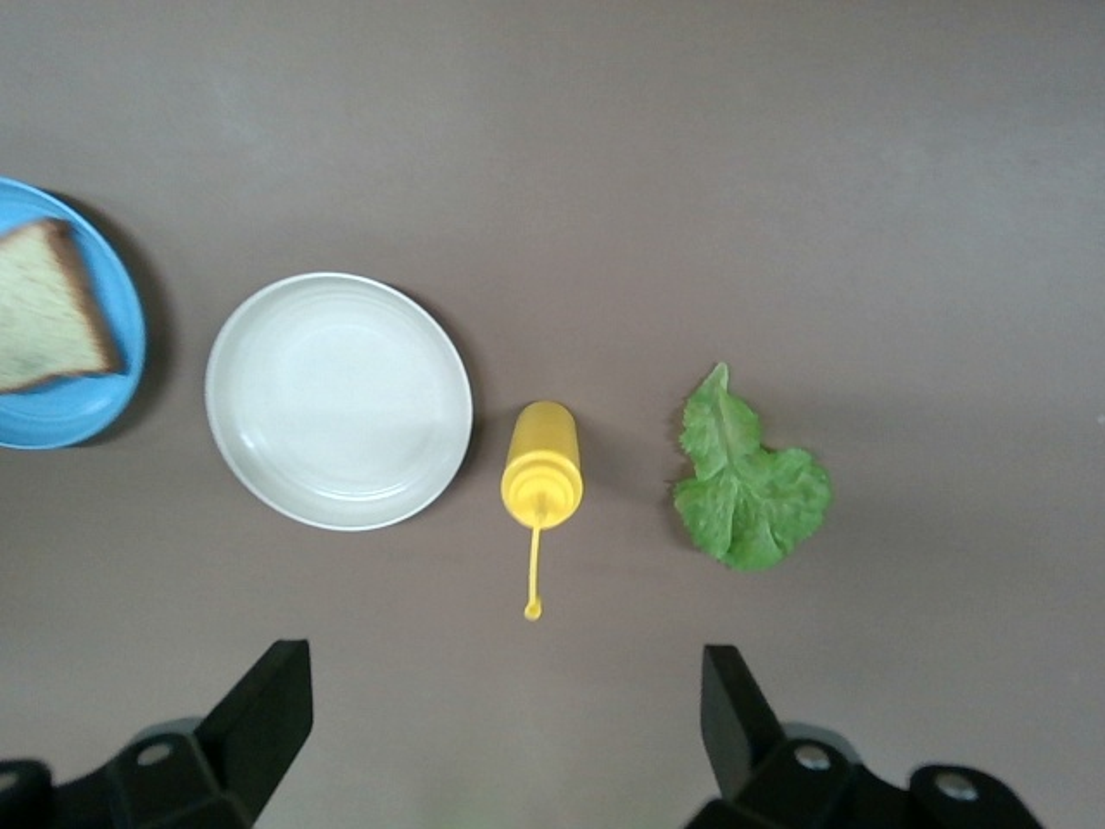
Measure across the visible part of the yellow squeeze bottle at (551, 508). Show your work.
Real size ≈ 3.9 cm
Edges: (511, 513), (577, 505)
Size in pixels = √((577 - 511)² + (513 - 505)²) = 66 px
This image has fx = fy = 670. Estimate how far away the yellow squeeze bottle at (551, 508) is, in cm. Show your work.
Distance from the camera = focal length × real size / size in pixels = 670 × 3.9 / 66 = 39.6 cm
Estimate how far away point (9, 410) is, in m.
0.521
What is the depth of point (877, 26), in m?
0.449
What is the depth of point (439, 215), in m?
0.484
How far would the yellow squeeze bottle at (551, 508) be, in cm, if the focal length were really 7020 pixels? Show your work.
Distance from the camera = focal length × real size / size in pixels = 7020 × 3.9 / 66 = 414.8 cm
